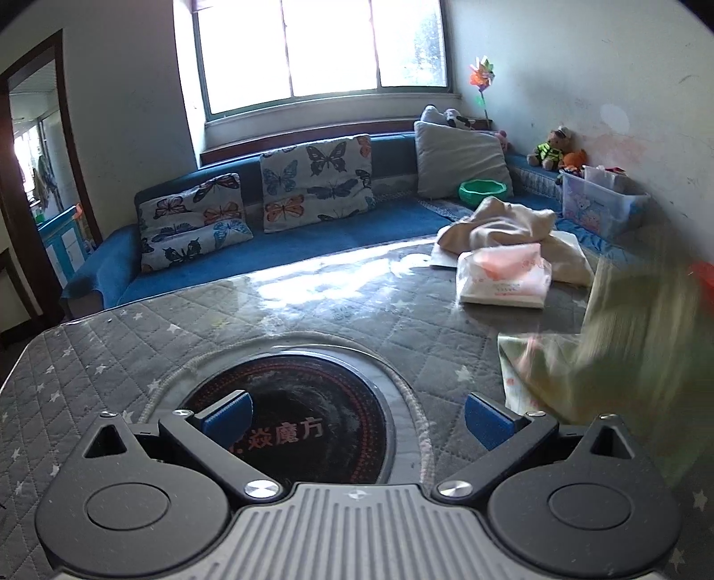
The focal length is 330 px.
[INFO] camera range to the blue sofa seen at [313, 241]: 58.6 inches
[INFO] distance from the grey quilted table cover seen at [313, 312] to the grey pillow seen at [460, 159]: 68.3 inches
[INFO] the grey pillow seen at [460, 159] depth value: 69.4 inches
[INFO] viewer distance to the pink-and-white folded garment seen at [504, 279]: 15.8 inches
[INFO] the grey quilted table cover seen at [313, 312] depth from viewpoint: 17.9 inches
[INFO] further back: the rumpled cream garment seen at [513, 223] or the round black hob seen at [313, 428]: the rumpled cream garment
[INFO] true distance the blue sofa seen at [313, 241] to the pink-and-white folded garment seen at [504, 279]: 47.0 inches
